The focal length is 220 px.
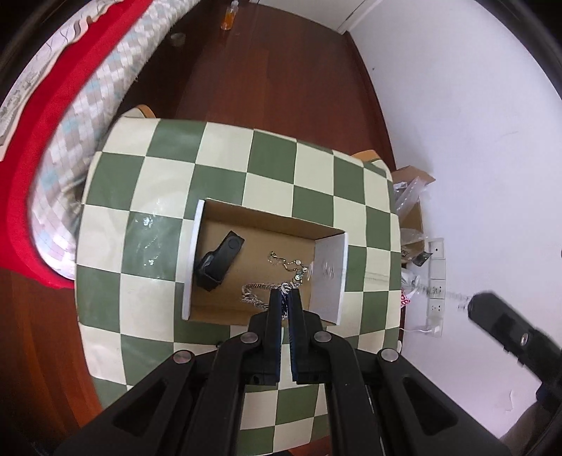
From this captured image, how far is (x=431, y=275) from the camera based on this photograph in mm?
814

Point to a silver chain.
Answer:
(247,297)

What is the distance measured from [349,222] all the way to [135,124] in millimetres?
390

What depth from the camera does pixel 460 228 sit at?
27.08 inches

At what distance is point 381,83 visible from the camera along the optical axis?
107.0 cm

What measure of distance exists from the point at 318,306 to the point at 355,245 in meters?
0.135

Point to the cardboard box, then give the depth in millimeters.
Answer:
(246, 216), 244 millimeters

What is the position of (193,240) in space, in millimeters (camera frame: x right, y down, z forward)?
(-85, 2, 192)

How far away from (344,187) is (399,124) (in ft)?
3.324

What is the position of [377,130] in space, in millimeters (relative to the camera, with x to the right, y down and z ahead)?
(605, -686, 1150)

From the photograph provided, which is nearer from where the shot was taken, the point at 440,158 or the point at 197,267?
the point at 197,267

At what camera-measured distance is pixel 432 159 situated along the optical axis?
0.812 m

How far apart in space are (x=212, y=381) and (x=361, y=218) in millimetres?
373

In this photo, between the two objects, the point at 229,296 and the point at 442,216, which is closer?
the point at 229,296

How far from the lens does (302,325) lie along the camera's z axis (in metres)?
0.086

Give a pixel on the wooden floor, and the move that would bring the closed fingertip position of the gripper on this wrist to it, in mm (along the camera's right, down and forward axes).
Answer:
(281, 70), offset (-8, -966, 797)

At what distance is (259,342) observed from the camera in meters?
0.076

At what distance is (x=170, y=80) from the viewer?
669mm

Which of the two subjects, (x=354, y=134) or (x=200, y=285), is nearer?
(x=200, y=285)

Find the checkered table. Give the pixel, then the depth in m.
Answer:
(225, 154), 0.288 m

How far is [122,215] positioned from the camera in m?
0.220

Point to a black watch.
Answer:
(222,261)
